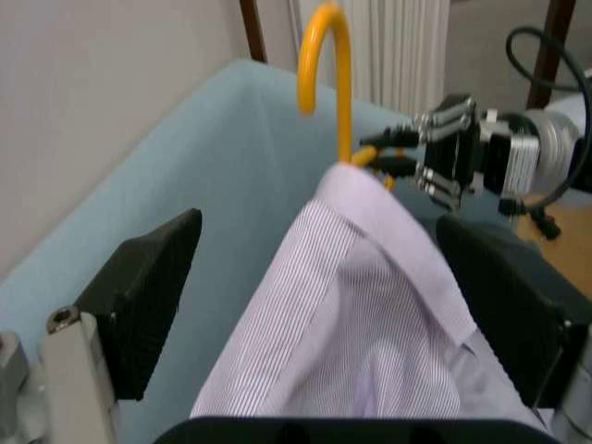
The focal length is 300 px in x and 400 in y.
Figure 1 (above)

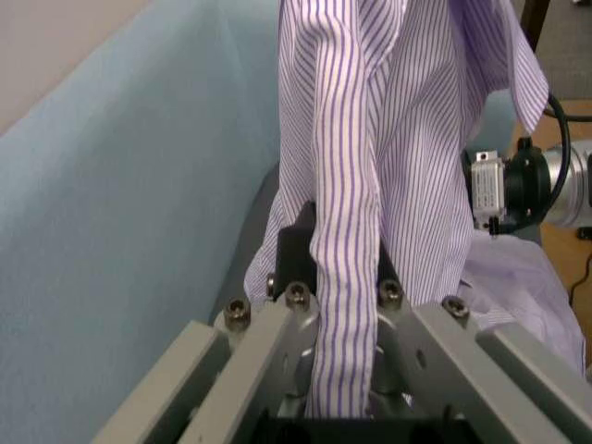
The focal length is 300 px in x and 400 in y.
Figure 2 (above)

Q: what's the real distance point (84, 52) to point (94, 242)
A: ~226mm.
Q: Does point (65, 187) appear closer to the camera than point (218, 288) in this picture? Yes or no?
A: Yes.
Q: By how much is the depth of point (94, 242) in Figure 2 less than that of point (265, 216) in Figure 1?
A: 374mm.
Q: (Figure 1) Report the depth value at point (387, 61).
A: ~1208mm.
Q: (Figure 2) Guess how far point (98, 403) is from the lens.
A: ~452mm.
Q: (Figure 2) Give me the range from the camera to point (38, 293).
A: ~386mm.
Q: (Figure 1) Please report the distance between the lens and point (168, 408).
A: ~572mm.
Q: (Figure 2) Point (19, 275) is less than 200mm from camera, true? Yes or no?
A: No.
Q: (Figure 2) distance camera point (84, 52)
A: ~466mm.
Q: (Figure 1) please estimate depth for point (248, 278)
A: ~771mm.
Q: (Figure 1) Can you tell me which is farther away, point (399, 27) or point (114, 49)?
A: Point (399, 27).
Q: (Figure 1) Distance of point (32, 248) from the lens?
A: ~416mm.
